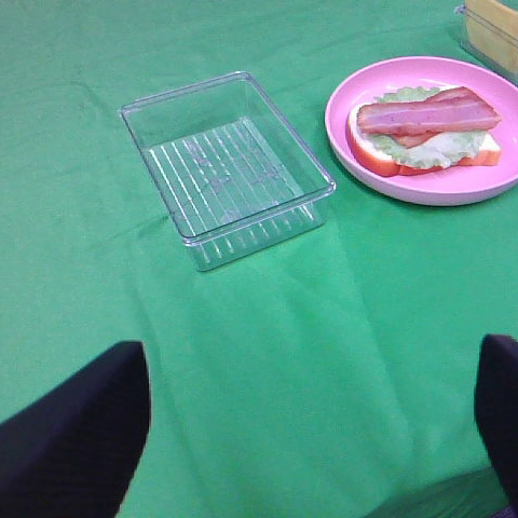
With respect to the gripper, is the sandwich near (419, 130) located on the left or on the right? Right.
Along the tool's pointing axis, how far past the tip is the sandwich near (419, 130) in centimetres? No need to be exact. About 40 cm.
